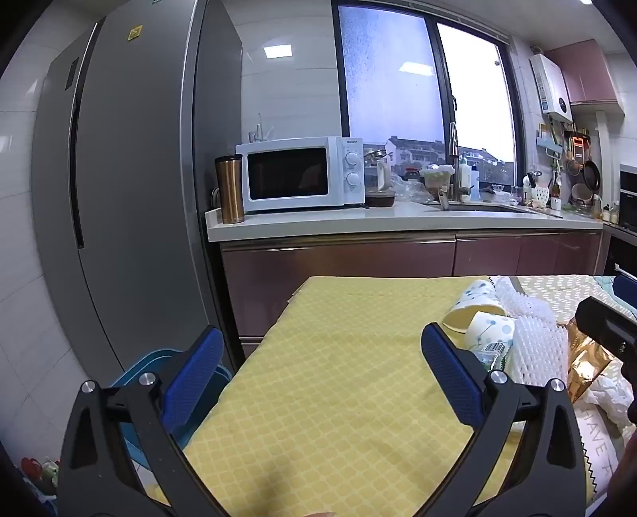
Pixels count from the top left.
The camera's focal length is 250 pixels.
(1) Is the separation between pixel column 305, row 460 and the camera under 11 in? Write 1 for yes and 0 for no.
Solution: 1
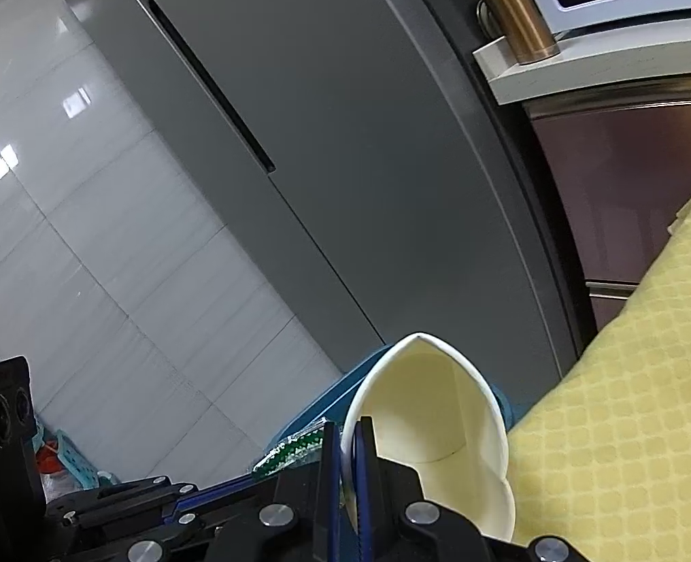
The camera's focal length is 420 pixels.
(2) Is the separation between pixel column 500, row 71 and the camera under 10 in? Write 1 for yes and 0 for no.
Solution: 0
